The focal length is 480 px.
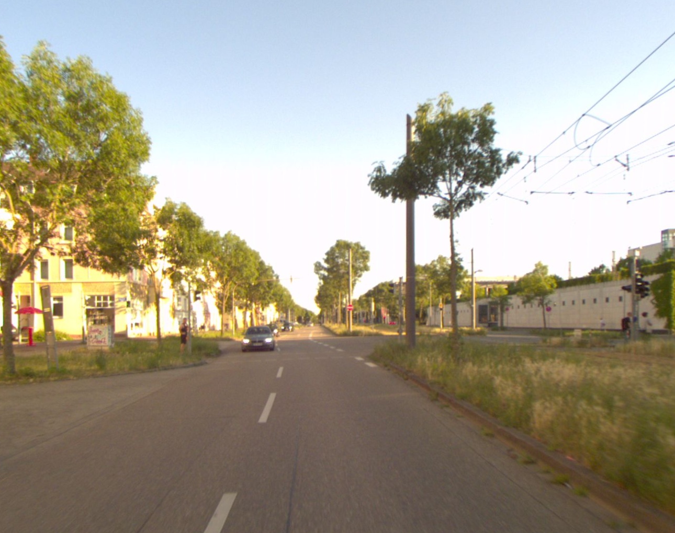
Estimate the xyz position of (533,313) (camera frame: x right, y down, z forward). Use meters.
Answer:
(29.68, 7.48, 74.99)

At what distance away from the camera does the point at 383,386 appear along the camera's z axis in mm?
10920

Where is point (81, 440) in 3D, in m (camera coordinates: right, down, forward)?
(-3.90, 2.61, 6.68)

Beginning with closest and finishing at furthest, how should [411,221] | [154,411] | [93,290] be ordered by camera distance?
1. [154,411]
2. [411,221]
3. [93,290]

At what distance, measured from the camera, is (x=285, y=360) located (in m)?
19.9

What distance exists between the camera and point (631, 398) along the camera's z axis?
656cm

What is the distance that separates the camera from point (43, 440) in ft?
21.8

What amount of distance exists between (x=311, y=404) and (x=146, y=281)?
41.6 m

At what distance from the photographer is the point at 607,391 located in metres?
6.65

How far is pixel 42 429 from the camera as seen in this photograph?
23.9ft

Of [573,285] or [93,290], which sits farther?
[573,285]

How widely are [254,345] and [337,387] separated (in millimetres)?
15703

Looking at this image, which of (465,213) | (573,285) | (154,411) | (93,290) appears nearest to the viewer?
(154,411)

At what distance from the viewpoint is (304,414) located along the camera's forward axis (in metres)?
8.23

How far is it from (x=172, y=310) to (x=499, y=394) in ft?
172

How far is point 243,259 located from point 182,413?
33.1 meters

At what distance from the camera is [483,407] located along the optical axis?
7263 mm

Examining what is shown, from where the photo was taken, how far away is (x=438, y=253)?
58.4m

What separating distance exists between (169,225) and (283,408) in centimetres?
2110

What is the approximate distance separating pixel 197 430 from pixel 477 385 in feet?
16.1

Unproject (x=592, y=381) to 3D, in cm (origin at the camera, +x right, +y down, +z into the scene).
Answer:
(380, 175, 730)

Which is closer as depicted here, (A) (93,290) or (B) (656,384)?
(B) (656,384)

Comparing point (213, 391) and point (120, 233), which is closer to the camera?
point (213, 391)
